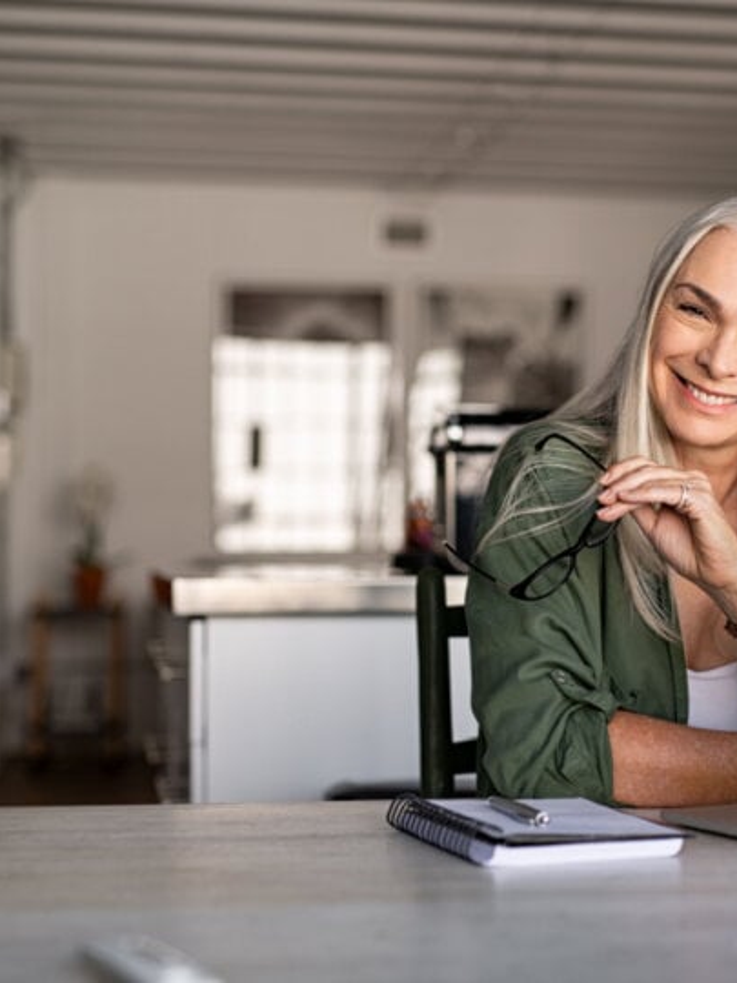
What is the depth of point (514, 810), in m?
1.31
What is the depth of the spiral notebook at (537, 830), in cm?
126.1
